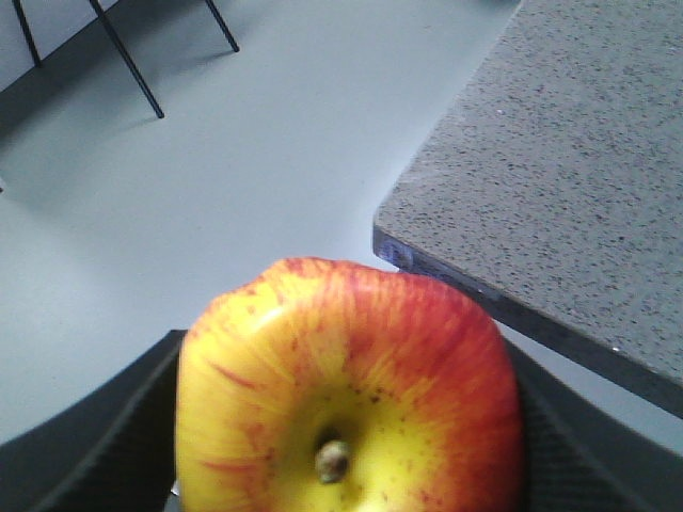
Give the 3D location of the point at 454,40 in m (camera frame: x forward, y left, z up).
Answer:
(1.721, -0.364, 0.647)

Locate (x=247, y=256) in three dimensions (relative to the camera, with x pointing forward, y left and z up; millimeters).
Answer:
(1322, 238, -45)

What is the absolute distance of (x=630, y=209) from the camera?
1.164ft

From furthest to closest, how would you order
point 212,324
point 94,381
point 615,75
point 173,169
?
point 173,169
point 94,381
point 615,75
point 212,324

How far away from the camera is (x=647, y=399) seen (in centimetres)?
31.8

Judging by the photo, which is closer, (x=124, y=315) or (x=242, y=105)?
(x=124, y=315)

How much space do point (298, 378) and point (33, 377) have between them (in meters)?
1.323

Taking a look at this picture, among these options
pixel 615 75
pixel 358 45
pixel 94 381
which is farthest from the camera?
pixel 358 45

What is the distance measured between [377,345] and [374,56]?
67.50 inches

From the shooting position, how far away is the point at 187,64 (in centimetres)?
170.2

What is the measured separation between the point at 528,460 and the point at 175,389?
0.064m

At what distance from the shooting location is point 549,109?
1.331ft

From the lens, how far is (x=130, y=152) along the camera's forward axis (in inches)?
59.58

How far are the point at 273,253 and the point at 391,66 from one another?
749 millimetres

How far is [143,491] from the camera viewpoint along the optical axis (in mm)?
89

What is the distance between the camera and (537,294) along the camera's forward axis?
323 millimetres

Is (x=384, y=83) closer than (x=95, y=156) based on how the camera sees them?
No

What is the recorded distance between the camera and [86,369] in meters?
1.191

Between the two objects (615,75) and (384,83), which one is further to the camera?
(384,83)

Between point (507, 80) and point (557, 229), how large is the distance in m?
0.143

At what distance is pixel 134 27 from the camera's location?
71.41 inches

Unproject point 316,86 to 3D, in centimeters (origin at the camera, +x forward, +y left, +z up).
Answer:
(162.7, 7.9, 46.9)

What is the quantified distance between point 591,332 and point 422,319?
0.837 feet
